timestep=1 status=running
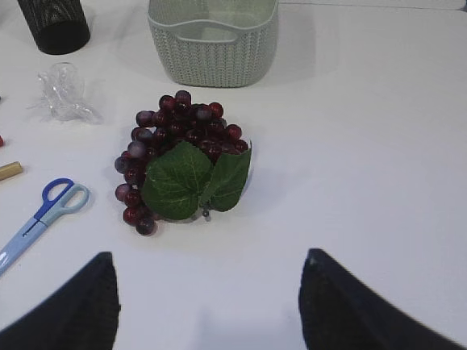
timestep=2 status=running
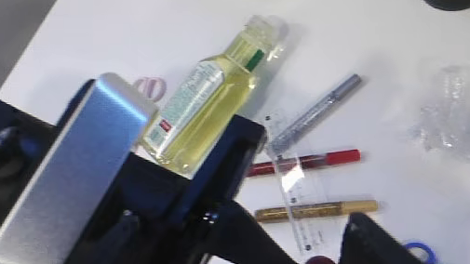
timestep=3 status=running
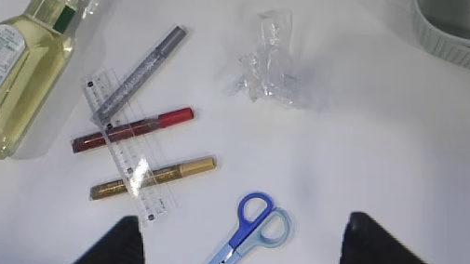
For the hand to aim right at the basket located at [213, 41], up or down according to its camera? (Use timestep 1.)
up
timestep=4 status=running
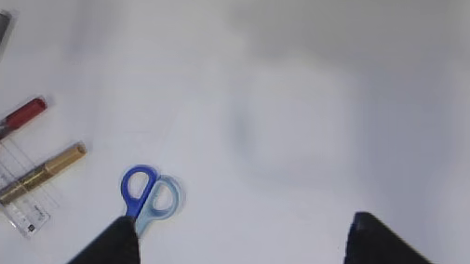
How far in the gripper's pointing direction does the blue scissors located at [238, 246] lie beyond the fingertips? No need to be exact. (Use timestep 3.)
24 centimetres
